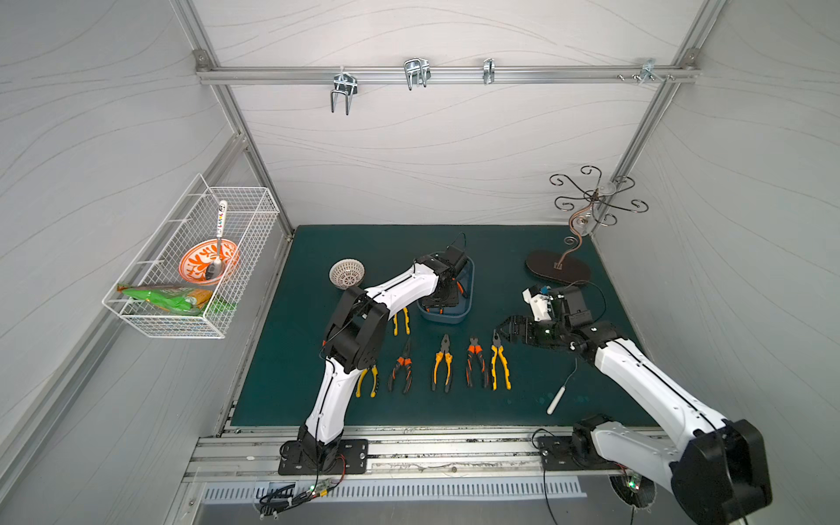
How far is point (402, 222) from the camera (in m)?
1.28
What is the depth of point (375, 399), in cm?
83.6
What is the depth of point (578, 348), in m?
0.60
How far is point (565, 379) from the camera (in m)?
0.86
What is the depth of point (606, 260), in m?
1.21
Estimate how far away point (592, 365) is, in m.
0.59
